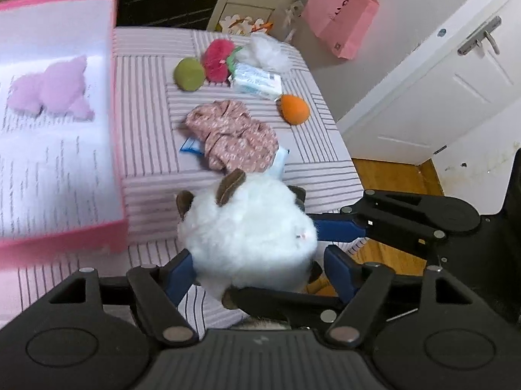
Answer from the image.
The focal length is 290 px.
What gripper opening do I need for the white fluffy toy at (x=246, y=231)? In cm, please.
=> 6.9 cm
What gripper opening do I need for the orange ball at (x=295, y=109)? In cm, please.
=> 4.2 cm
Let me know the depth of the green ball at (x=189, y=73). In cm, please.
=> 34.5 cm
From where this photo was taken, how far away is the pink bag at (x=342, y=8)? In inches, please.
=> 34.3 in
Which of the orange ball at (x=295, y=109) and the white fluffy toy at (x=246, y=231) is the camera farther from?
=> The orange ball
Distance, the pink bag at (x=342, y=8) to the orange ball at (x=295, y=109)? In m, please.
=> 0.760 m
